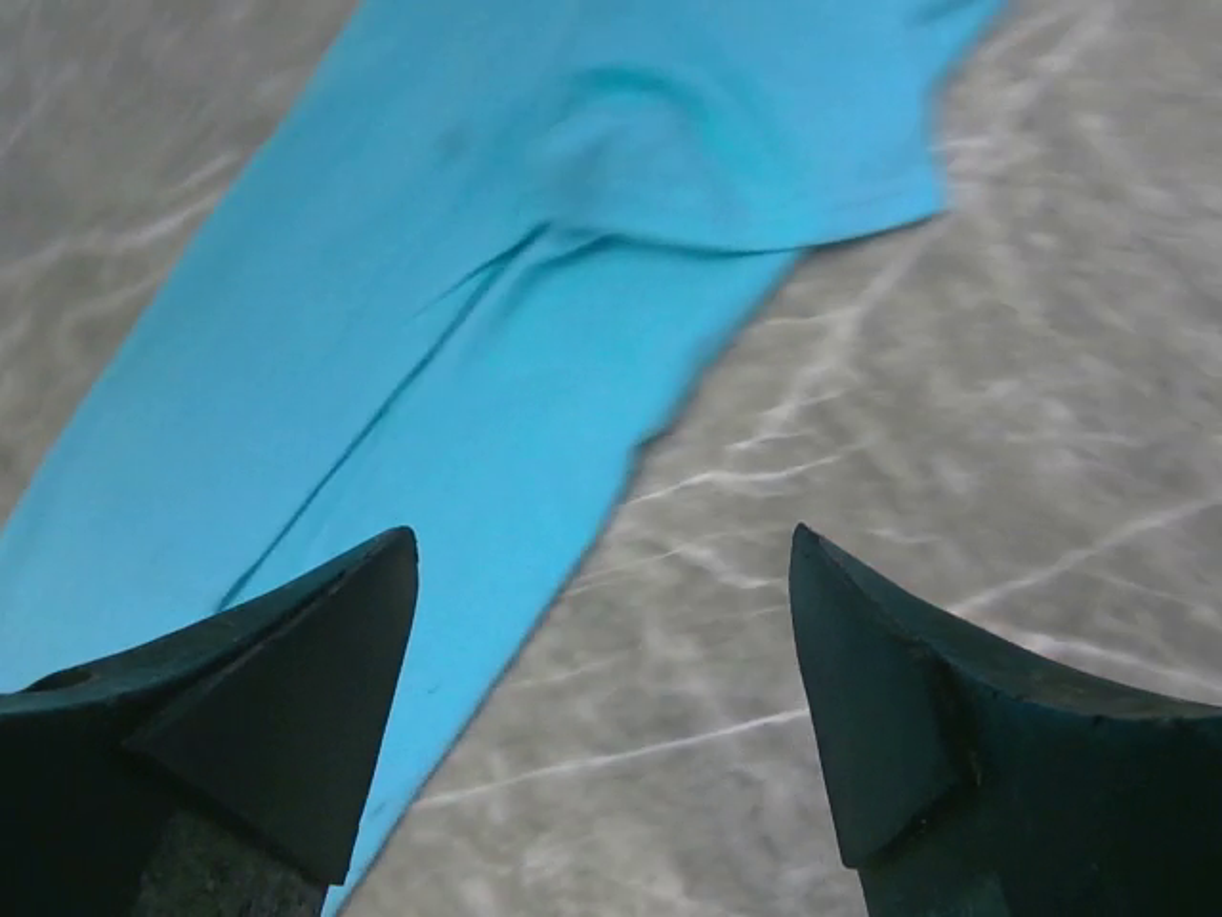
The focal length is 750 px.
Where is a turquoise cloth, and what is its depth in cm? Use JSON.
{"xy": [520, 211], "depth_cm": 30.7}
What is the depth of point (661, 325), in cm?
30.5
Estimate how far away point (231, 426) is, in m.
0.330
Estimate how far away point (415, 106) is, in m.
0.310
